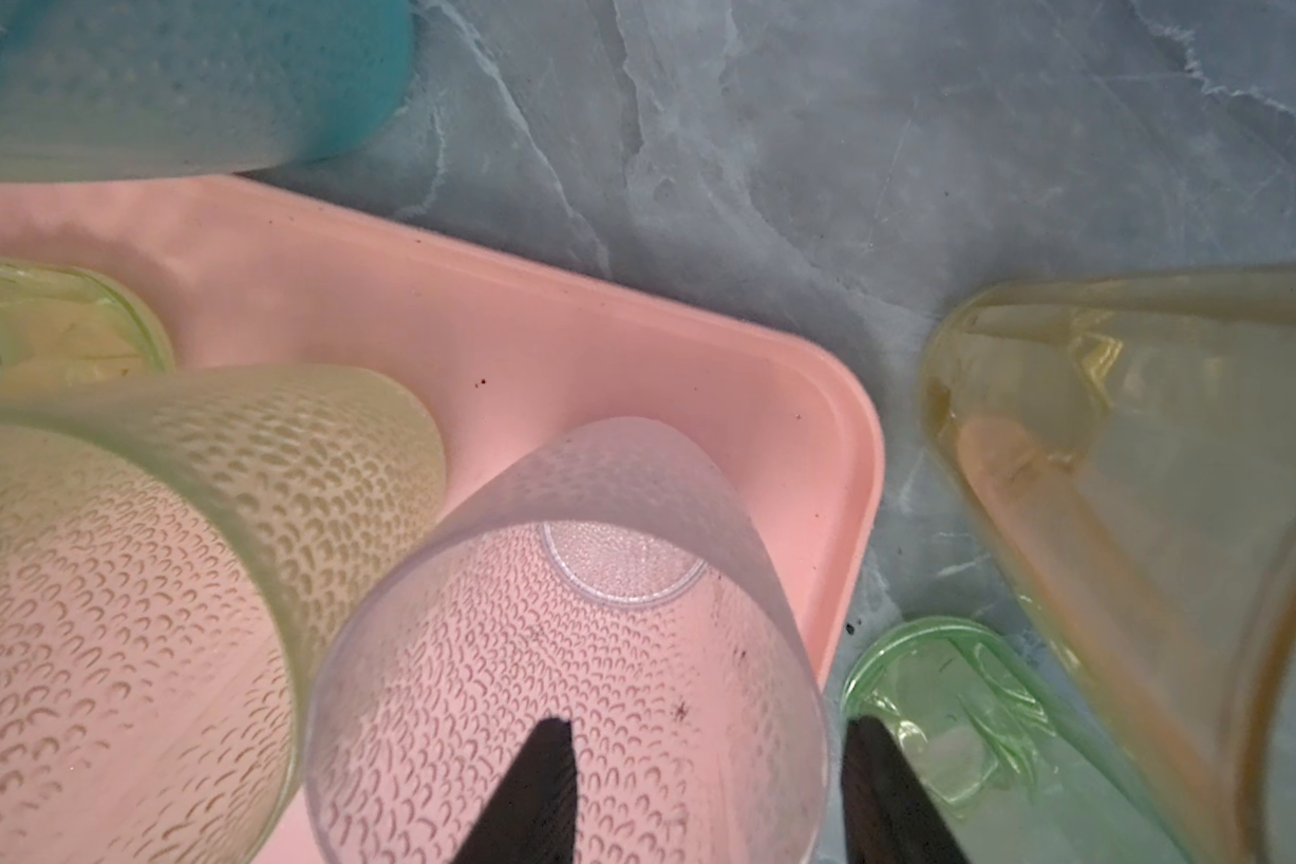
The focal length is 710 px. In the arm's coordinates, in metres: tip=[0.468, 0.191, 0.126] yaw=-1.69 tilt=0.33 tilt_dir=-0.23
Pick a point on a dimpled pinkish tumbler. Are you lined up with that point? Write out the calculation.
Dimpled pinkish tumbler: pixel (586, 600)
Where the gripper would land: (713, 490)
Error right in the image ≈ -0.034 m
Error up in the image ≈ -0.024 m
Image right, in the arm's axes = (cos(yaw), sin(yaw)) = (cos(-1.69), sin(-1.69)) = (-0.119, -0.993)
Image up, in the arm's axes = (-sin(yaw), cos(yaw)) = (0.993, -0.119)
Move = error right × image right + error up × image up = -0.034 × (-0.119, -0.993) + (-0.024) × (0.993, -0.119) = (-0.020, 0.037) m
New position = tip + move = (0.468, 0.191) + (-0.020, 0.037) = (0.448, 0.228) m
Distance to move = √((-0.020)² + 0.037²) = 0.042 m
Lined up (within 0.02 m)? 0.042 ≥ 0.02, so no
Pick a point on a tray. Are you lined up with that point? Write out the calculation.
Tray: pixel (529, 350)
Where the gripper would land: (713, 490)
Error right in the image ≈ -0.051 m
Error up in the image ≈ 0.038 m
Image right, in the arm's axes = (cos(yaw), sin(yaw)) = (cos(-1.69), sin(-1.69)) = (-0.119, -0.993)
Image up, in the arm's axes = (-sin(yaw), cos(yaw)) = (0.993, -0.119)
Move = error right × image right + error up × image up = -0.051 × (-0.119, -0.993) + 0.038 × (0.993, -0.119) = (0.044, 0.046) m
New position = tip + move = (0.468, 0.191) + (0.044, 0.046) = (0.512, 0.237) m
Distance to move = √(0.044² + 0.046²) = 0.064 m
Lined up (within 0.02 m)? 0.064 ≥ 0.02, so no
